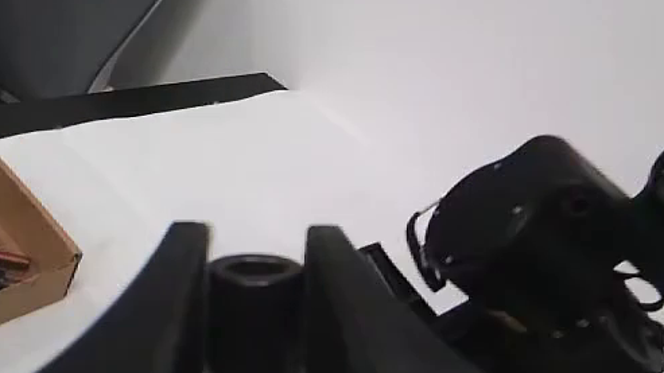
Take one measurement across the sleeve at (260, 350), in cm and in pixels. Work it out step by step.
True size ≈ 1.5 cm
Opposite edges: (207, 349), (300, 351)
Size in pixels = √((300 - 207)² + (351 - 349)²) = 93 px
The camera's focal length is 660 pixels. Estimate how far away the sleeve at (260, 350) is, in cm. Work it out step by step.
Depth = focal length · true size / size in pixels = 660 · 1.5 / 93 = 10.6 cm
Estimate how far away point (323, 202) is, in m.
0.700
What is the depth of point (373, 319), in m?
0.084
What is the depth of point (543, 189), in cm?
26.9
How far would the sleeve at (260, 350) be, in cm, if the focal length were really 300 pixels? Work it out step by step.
Depth = focal length · true size / size in pixels = 300 · 1.5 / 93 = 4.8 cm
